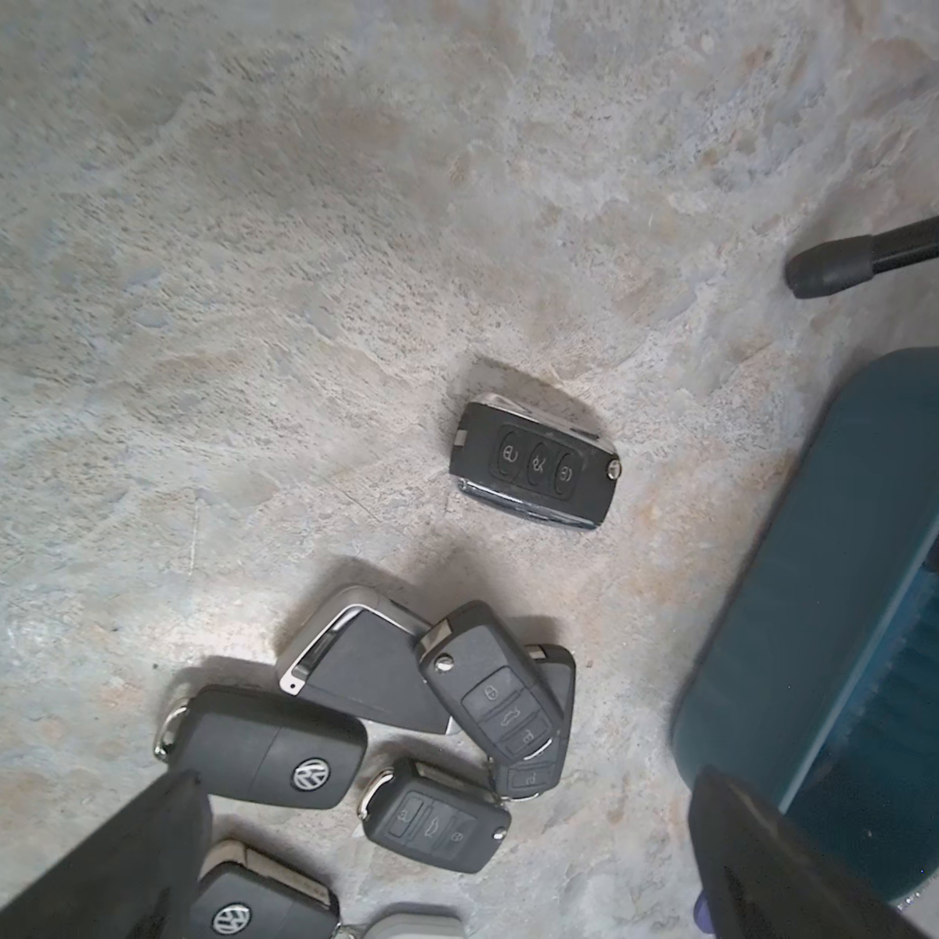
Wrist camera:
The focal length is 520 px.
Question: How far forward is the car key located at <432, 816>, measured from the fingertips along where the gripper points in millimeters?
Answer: 68

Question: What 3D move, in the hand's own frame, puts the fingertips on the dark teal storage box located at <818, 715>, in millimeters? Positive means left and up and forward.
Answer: (-138, -71, 78)

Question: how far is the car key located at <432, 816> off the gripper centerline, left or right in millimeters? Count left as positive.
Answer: 7

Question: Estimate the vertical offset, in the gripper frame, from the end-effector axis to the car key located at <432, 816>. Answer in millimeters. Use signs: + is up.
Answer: -112

